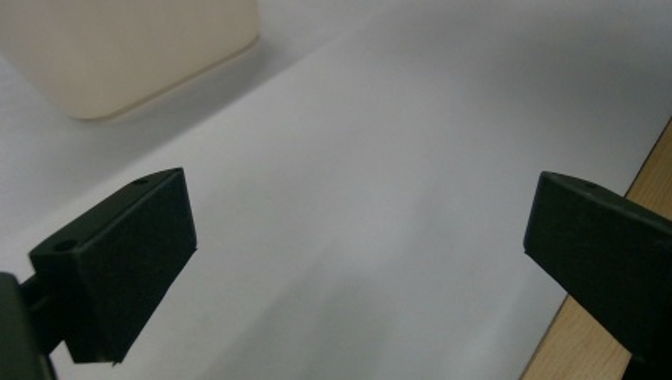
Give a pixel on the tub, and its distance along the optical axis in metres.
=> column 127, row 54, 0.17 m
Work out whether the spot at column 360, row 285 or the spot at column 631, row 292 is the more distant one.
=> spot at column 360, row 285
